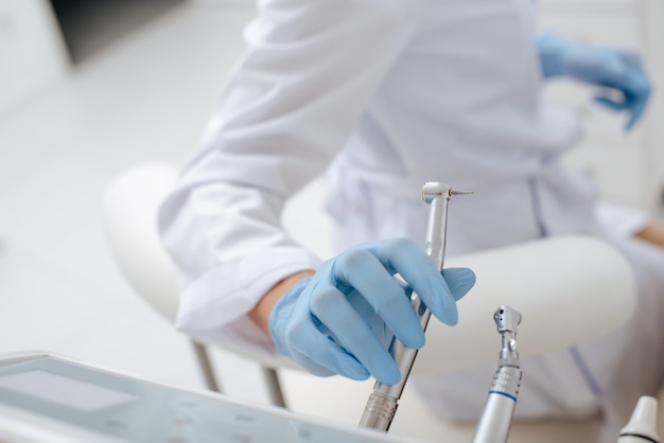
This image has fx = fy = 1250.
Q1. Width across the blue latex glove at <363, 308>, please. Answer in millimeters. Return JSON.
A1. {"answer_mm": 72}

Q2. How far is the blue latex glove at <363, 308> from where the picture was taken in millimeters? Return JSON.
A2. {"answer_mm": 679}

